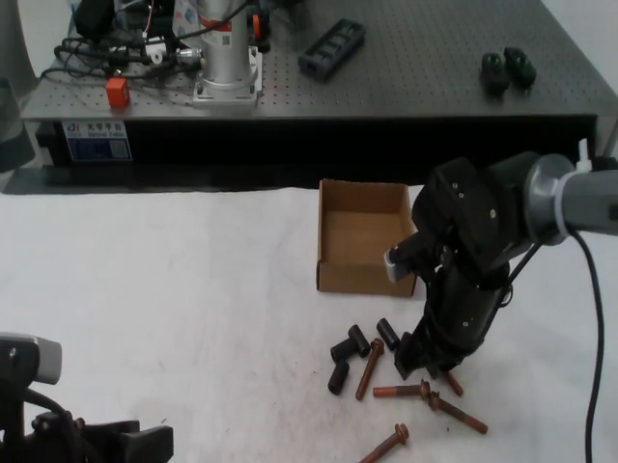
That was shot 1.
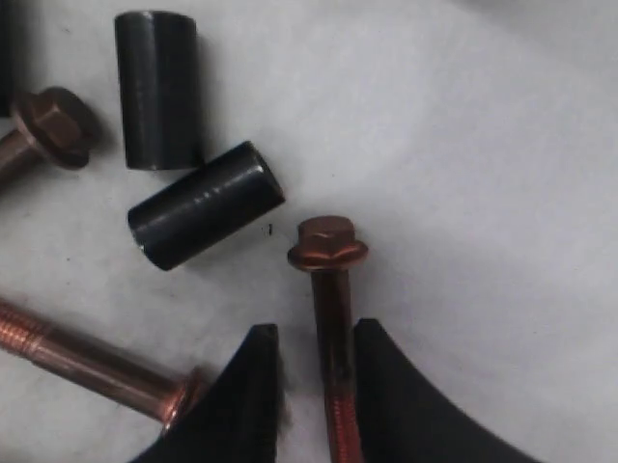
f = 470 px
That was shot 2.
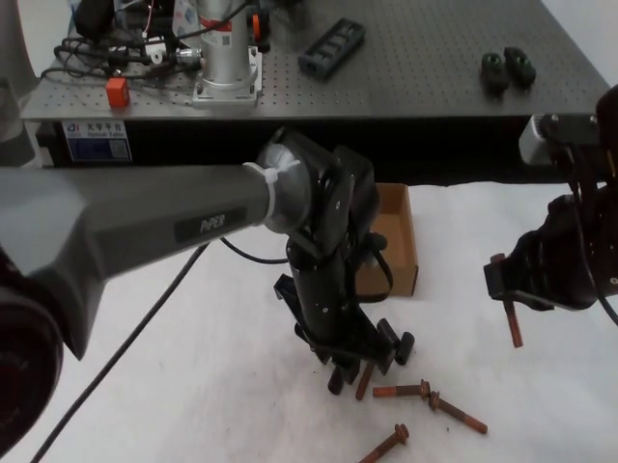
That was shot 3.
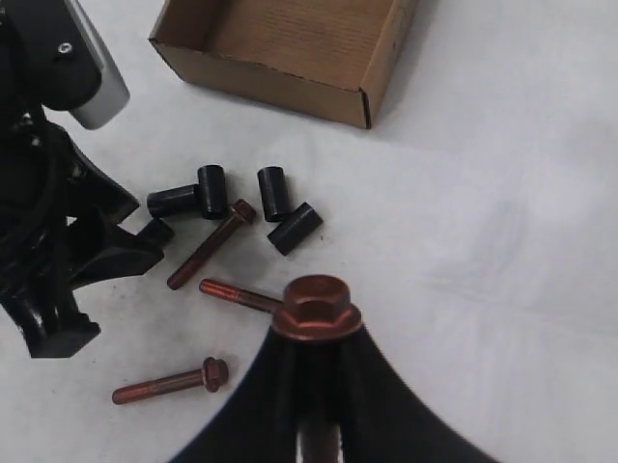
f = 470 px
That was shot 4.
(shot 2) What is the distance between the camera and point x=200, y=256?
about 125 millimeters
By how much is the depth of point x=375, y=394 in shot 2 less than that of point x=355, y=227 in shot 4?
222 millimeters
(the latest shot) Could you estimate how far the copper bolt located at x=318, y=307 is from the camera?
about 97 millimeters
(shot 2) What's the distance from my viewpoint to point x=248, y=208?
about 107 millimeters
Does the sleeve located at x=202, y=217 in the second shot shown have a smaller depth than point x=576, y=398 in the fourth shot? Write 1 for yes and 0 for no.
1
